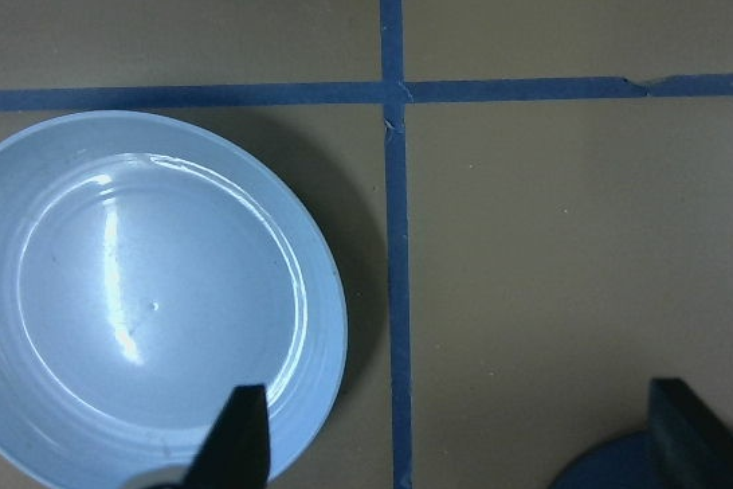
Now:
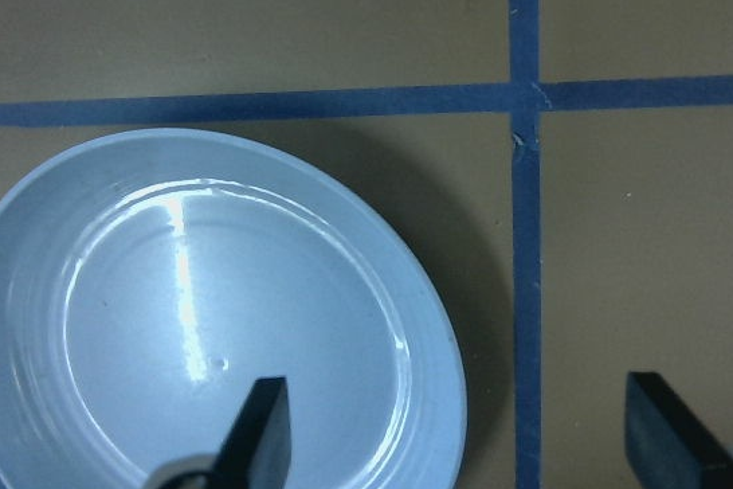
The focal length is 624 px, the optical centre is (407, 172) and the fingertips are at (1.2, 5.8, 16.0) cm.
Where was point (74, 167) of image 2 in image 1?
[31, 143]
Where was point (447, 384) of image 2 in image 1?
[335, 317]
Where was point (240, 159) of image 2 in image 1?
[172, 137]
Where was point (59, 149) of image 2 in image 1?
[19, 128]
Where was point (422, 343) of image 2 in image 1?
[315, 284]
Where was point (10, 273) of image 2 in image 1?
out of view
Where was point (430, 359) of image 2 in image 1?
[322, 297]
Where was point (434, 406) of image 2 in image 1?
[325, 334]
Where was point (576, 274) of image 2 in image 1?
[434, 228]
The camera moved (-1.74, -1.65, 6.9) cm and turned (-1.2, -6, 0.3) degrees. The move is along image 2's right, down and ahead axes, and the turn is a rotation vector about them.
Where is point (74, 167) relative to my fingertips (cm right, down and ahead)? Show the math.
Same point in image 1: (31, 143)
Lens distortion: small
Without the rotation = (31, 143) rotated by (1.2, 6, -0.3) degrees = (115, 134)
Parallax in x = 115 - 74 = 41 px
Pixels from centre = 115 - 407 = -292 px
Depth = (focal length * move right - pixels from centre * move ahead) / parallax = (624 * (-1.74) - (-292) * 6.9) / 41 = (-1085.76 - (-2014.8)) / 41 = 929.04 / 41 = 22.7 cm
Right of the camera = (x - centre x) * depth / focal length = (74 - 407) * 22.7 / 624 = -12.1 cm
Down from the camera = (y - centre y) * depth / focal length = (167 - 172) * 22.7 / 624 = -0.2 cm
Offset = (right, down, depth) - fingertips = (-12.1, -0.2, 22.7) - (1.2, 5.8, 16.0) = (-13.3, -6.0, 6.7) cm
If I closed now, would that point be between the fingertips? no
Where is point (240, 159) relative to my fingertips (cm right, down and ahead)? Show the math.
Same point in image 1: (172, 137)
Lens distortion: small
Without the rotation = (172, 137) rotated by (1.2, 6, -0.3) degrees = (244, 126)
Parallax in y = 126 - 159 = -33 px
Pixels from centre = 126 - 172 = -46 px
Depth = (focal length * move down - pixels from centre * move ahead) / parallax = (624 * (-1.65) - (-46) * 6.9) / (-33) = (-1029.6 - (-317.4)) / (-33) = -712.2 / (-33) = 21.6 cm
Right of the camera = (x - centre x) * depth / focal length = (240 - 407) * 21.6 / 624 = -5.8 cm
Down from the camera = (y - centre y) * depth / focal length = (159 - 172) * 21.6 / 624 = -0.5 cm
Offset = (right, down, depth) - fingertips = (-5.8, -0.5, 21.6) - (1.2, 5.8, 16.0) = (-7.0, -6.3, 5.6) cm
If I closed now, would that point be between the fingertips? no
